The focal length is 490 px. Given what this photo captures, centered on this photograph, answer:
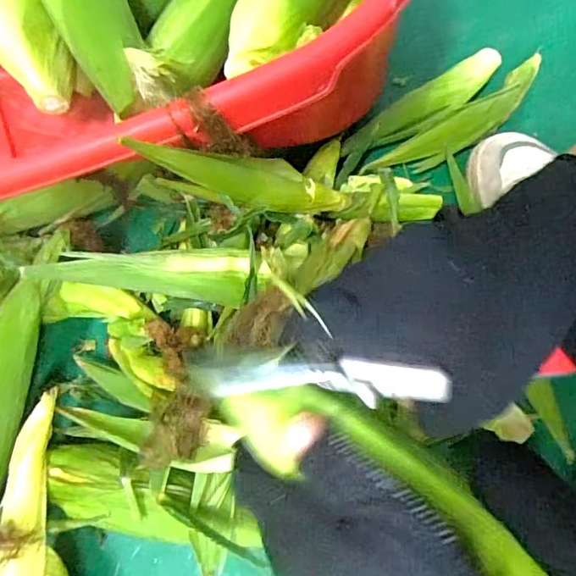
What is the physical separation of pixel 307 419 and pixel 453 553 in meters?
0.08

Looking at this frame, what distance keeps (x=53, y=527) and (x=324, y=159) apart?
42.1cm

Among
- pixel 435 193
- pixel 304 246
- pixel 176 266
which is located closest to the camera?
pixel 176 266

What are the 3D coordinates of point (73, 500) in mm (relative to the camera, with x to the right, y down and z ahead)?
(-178, 176, 404)

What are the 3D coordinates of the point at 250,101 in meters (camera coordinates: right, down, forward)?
(-0.026, -0.127, 0.332)

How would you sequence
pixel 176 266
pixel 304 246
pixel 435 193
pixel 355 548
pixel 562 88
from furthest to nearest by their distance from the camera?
pixel 562 88 → pixel 435 193 → pixel 304 246 → pixel 176 266 → pixel 355 548

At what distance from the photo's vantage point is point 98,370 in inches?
18.05

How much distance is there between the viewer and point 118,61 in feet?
1.14

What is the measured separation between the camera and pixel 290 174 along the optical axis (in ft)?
1.41

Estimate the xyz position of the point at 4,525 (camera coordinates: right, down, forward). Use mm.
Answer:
(-223, 187, 385)

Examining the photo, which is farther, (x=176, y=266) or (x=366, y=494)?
(x=176, y=266)

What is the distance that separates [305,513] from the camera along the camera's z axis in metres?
0.20

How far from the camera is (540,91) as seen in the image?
0.59 meters

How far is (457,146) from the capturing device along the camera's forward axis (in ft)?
1.69

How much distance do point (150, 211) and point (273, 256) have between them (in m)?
0.22

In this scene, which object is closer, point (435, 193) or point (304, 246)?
point (304, 246)

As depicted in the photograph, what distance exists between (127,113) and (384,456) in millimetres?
294

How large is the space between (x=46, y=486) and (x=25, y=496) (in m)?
0.02

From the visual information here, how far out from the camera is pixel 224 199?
0.39 meters

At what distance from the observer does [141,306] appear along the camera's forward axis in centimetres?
47.2

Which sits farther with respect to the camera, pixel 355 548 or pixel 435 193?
pixel 435 193

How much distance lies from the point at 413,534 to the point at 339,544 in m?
0.03

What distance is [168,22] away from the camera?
0.38 meters
